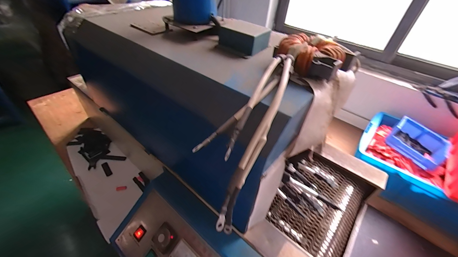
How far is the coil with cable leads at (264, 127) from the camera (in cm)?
31.6
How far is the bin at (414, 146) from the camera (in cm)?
78.8
